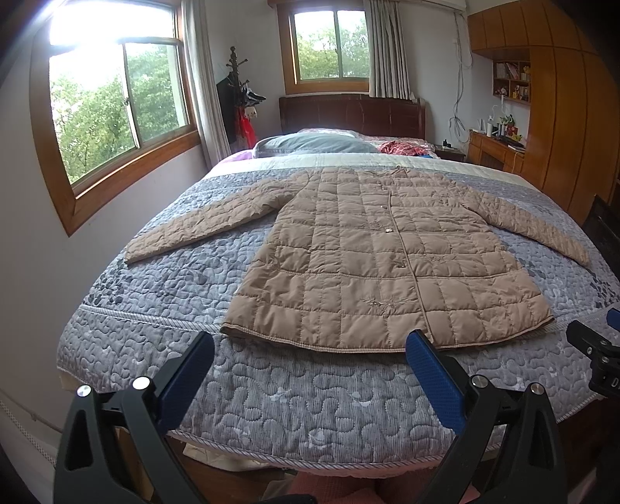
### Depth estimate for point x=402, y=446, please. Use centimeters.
Maybe 17.0cm.

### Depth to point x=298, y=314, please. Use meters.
That's 0.290m.

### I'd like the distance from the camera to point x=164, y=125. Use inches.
Depth: 56.7in.

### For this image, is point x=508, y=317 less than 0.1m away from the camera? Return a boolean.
false

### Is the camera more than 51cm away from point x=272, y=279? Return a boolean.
false

